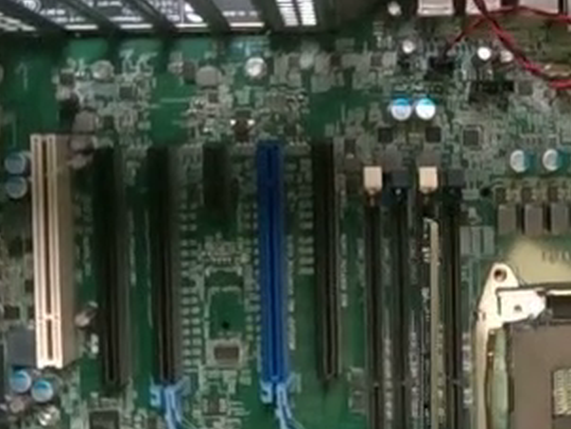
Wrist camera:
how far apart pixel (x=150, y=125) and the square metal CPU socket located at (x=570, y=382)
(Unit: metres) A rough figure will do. 0.19 metres.
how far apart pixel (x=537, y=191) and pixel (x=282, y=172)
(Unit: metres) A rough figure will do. 0.10 metres.
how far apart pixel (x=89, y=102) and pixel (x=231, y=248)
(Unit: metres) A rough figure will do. 0.08 metres.
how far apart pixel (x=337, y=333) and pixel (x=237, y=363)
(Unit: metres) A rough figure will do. 0.04 metres.
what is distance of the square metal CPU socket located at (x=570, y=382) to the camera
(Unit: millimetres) 286 millimetres.
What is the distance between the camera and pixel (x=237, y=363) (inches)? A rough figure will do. 12 inches.
